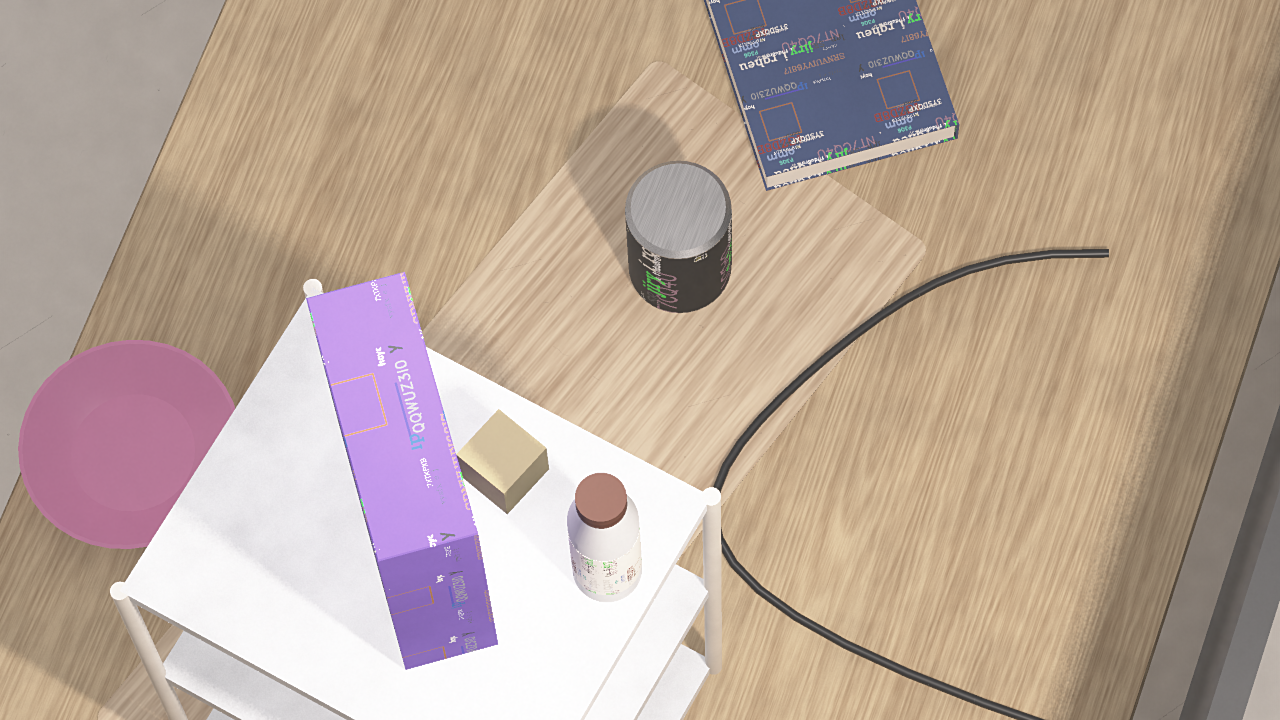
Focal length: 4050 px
Looking at the can at pixel (679, 236) and the bottle at pixel (604, 539), the camera sits closer to the bottle.
The plate at pixel (119, 439) has a depth from the camera of 287 centimeters.
The distance from the camera to the spot at pixel (392, 701) is 243 centimeters.
Comparing how far the spot at pixel (252, 402) and the spot at pixel (822, 79) are from the camera, the farther is the spot at pixel (822, 79).
